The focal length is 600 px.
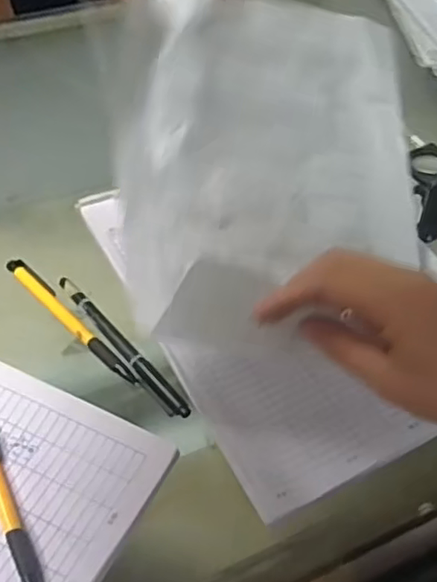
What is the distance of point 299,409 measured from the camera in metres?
0.376

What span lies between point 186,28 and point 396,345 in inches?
9.38

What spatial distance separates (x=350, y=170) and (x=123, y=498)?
0.885ft

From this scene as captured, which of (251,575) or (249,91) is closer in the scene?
(251,575)

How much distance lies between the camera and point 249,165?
1.357 ft

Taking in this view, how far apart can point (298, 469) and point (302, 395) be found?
2.13 inches

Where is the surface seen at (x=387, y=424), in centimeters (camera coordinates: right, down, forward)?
(10.8, 8.4, 36.3)

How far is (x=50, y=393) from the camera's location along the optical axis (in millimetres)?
389

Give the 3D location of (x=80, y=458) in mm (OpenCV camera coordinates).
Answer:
(-83, 102, 361)

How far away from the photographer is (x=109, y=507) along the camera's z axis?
13.35 inches

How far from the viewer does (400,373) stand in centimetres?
28.5

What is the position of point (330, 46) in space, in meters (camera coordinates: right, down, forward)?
(0.079, -0.161, 0.443)

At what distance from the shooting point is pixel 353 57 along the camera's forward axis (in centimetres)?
44.9

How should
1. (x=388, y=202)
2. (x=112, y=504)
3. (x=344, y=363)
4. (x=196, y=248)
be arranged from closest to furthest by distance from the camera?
(x=344, y=363), (x=112, y=504), (x=196, y=248), (x=388, y=202)

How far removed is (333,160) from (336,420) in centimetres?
18.3

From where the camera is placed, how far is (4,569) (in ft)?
1.046

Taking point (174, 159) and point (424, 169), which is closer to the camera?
point (174, 159)

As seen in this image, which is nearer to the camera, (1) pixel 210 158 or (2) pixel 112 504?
(2) pixel 112 504

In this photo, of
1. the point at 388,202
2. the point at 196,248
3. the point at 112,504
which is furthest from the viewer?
the point at 388,202

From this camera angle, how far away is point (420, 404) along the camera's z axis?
0.283 metres

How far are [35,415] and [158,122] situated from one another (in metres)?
0.195

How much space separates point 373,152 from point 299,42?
0.279 feet

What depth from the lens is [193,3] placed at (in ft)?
1.331
